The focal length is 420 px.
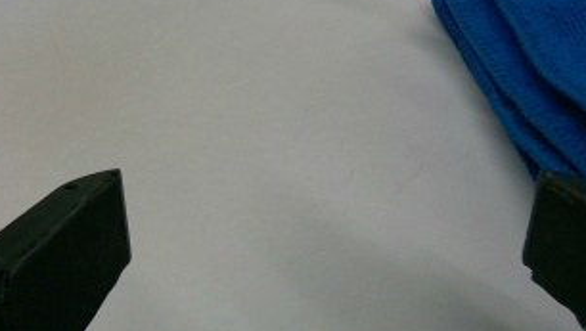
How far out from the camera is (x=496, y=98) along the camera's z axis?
0.15 metres

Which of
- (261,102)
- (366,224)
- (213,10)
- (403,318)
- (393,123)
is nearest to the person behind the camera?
(403,318)

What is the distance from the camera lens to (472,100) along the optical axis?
0.17 meters

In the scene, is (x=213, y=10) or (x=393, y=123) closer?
(x=393, y=123)

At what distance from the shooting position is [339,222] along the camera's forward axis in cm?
14.8

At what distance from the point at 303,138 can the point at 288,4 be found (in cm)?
10.0

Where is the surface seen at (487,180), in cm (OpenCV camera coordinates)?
(6.7, 0.5, 14.5)

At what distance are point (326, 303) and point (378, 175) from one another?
2.00 inches

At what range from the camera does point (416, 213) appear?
144 mm

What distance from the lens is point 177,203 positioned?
0.17 metres

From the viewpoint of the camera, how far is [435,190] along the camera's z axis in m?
0.15

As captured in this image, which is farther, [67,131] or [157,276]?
[67,131]

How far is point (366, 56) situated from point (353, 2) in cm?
4.5

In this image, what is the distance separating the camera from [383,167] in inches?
6.20

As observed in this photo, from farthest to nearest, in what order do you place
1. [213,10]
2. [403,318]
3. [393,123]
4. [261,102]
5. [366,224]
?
1. [213,10]
2. [261,102]
3. [393,123]
4. [366,224]
5. [403,318]

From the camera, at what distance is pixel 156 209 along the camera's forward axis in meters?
0.17

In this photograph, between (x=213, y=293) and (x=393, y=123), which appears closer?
(x=213, y=293)

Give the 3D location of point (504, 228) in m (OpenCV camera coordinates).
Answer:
(0.068, 0.020, 0.134)

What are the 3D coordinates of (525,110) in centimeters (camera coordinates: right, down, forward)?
(7.9, -1.9, 14.1)

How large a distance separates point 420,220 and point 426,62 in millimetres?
79

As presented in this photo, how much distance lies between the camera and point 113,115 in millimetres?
208

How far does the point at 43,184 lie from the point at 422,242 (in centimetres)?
16.8

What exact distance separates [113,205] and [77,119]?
15.2 centimetres
